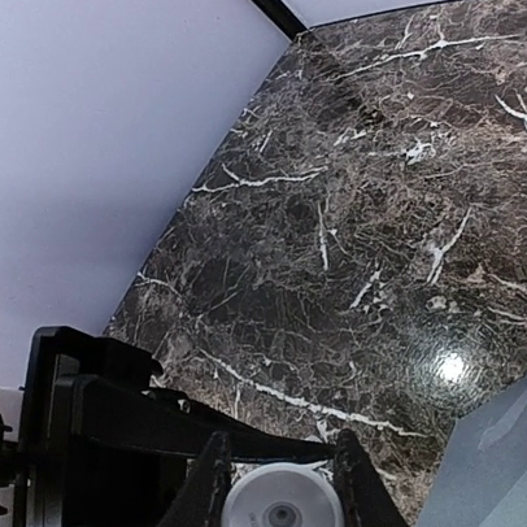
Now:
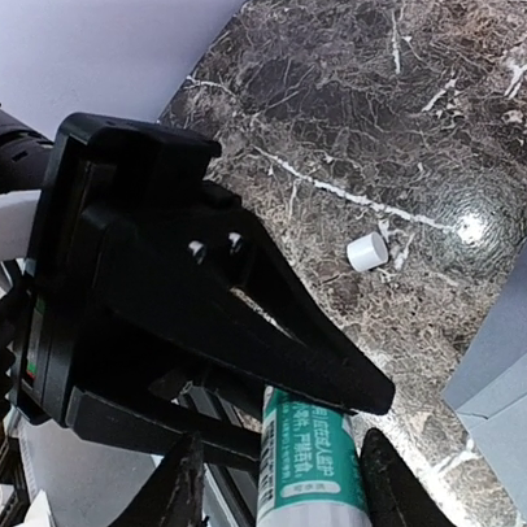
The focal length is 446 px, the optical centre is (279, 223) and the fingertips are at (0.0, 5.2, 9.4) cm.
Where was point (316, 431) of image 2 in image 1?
out of view
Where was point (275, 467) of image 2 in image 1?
out of view
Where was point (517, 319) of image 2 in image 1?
[454, 507]
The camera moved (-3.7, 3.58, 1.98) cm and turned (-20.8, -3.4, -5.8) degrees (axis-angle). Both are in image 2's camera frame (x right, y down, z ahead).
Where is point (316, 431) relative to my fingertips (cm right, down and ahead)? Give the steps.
Match in image 1: out of view, so can't triangulate
Estimated depth ~ 9.1 cm
Right of the camera ~ 0.8 cm
Down from the camera ~ 4.6 cm
From the fingertips = (right, down, depth) - fingertips = (0.8, 4.6, 9.1) - (0.0, 5.2, 9.4) = (0.8, -0.6, -0.3) cm
Between the fingers? yes
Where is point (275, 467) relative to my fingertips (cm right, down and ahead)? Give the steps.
Match in image 1: out of view, so can't triangulate
Estimated depth ~ 8.4 cm
Right of the camera ~ -0.1 cm
Down from the camera ~ 5.1 cm
From the fingertips = (right, down, depth) - fingertips = (-0.1, 5.1, 8.4) - (0.0, 5.2, 9.4) = (-0.1, -0.1, -1.0) cm
Between the fingers? yes
